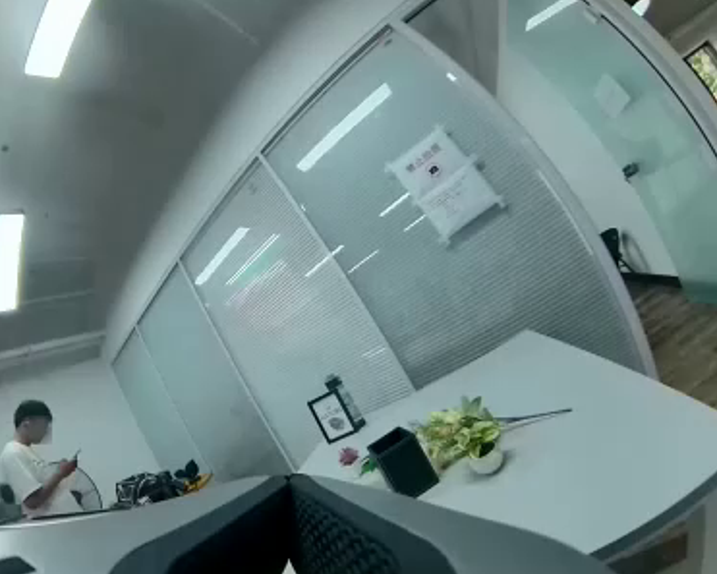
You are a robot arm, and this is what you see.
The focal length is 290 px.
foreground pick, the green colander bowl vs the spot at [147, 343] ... not in frame
the pen holder observed depth ... 0.50 meters
